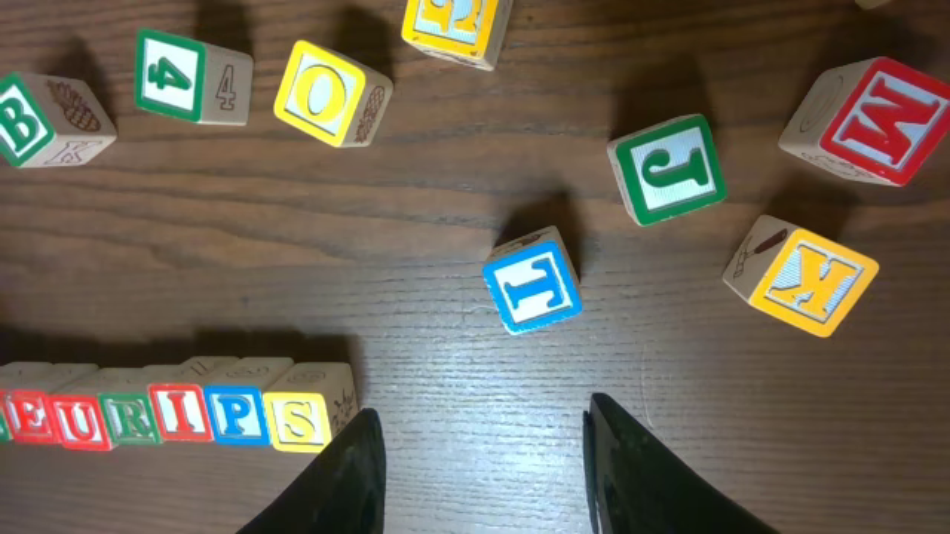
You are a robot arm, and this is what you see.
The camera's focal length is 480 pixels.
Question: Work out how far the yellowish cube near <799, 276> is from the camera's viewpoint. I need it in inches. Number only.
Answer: 6.3

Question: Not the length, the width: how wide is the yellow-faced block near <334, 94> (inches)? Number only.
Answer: 1.5

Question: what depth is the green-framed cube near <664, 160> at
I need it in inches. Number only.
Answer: 6.3

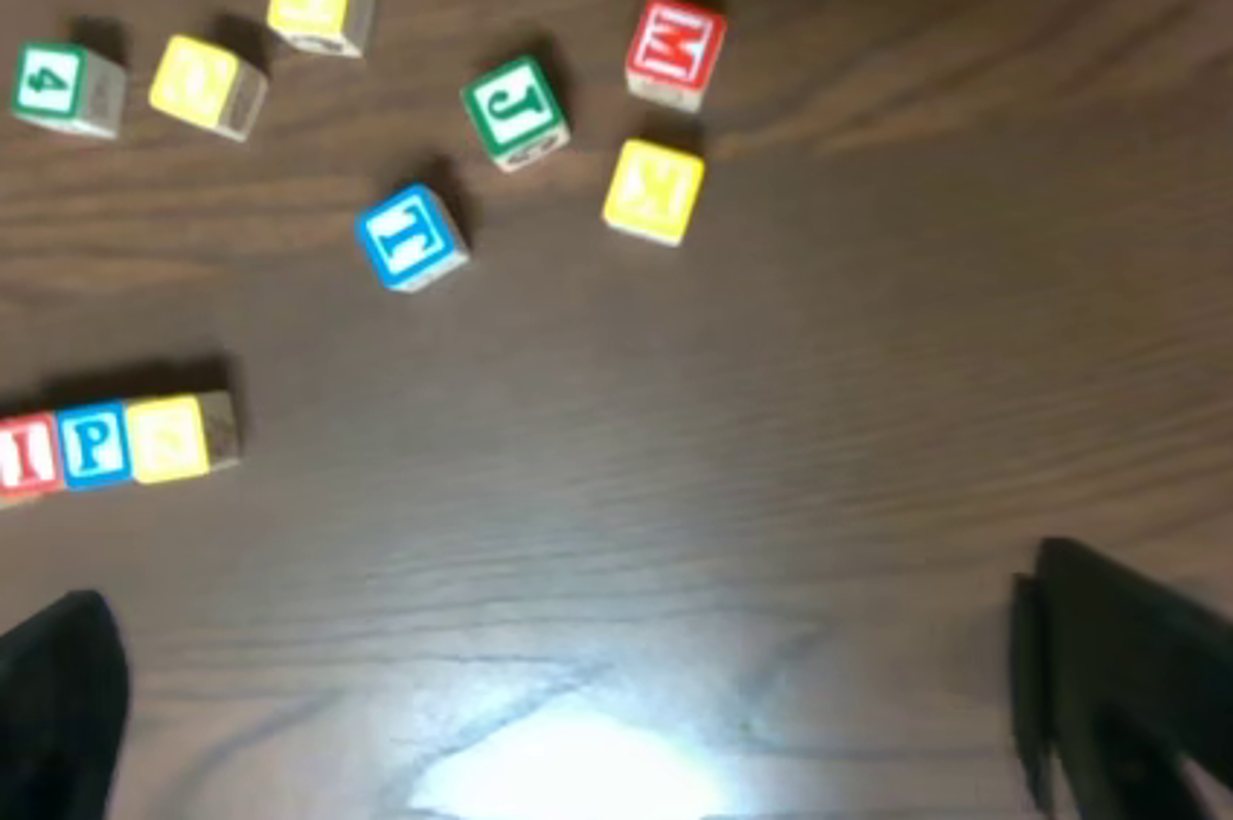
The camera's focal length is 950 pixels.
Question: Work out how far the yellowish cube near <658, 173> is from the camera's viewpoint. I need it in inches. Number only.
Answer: 13.5

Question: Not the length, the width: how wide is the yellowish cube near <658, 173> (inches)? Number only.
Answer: 1.2

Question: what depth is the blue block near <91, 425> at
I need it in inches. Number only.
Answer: 14.4

